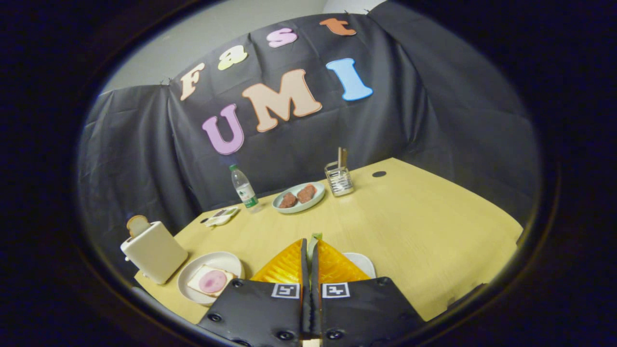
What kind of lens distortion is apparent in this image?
Strong fisheye distortion
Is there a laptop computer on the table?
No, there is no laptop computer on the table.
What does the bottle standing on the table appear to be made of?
Clear plastic
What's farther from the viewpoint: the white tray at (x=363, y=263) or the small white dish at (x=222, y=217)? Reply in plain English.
The small white dish is the farther one.
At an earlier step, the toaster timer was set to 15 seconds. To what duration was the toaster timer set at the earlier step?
The toaster timer was set to 15 seconds.
